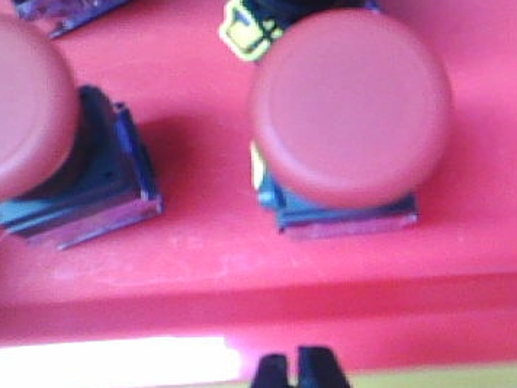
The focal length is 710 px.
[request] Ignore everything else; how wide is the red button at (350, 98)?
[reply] 3.7 cm
